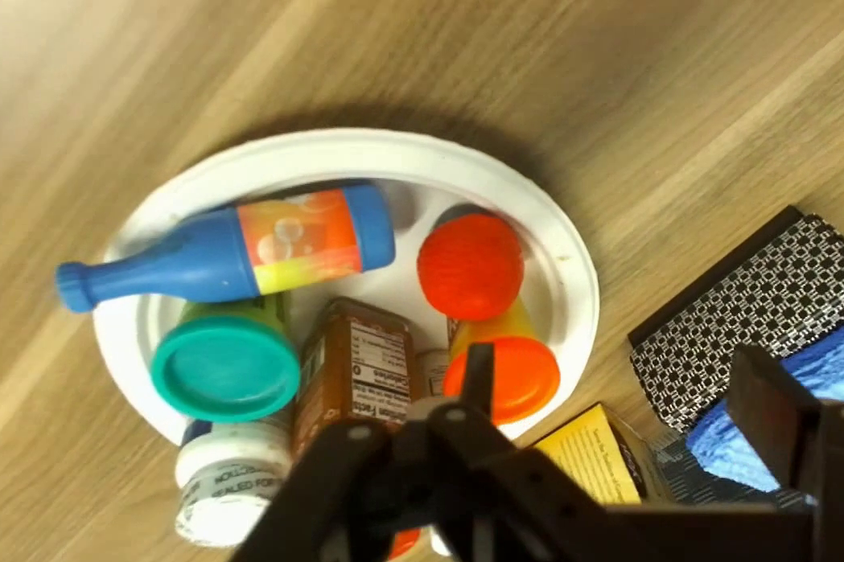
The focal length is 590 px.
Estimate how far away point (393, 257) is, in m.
0.233
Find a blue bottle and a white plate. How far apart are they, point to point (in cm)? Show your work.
Blue bottle: pixel (231, 252), depth ≈ 20.3 cm
White plate: pixel (344, 152), depth ≈ 20.6 cm
Difference in the image plane ≈ 5.2 cm
Depth difference = 20.6 − 20.3 = 0.3 cm
Distance = √(difference in the image plane² + depth difference²) = √(5.2² + 0.3²) = 5.2 cm
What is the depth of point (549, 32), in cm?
21.5
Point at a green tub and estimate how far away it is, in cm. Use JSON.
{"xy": [226, 367], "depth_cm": 21.7}
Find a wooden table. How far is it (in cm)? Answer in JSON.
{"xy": [634, 97], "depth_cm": 23.8}
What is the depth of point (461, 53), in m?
0.214
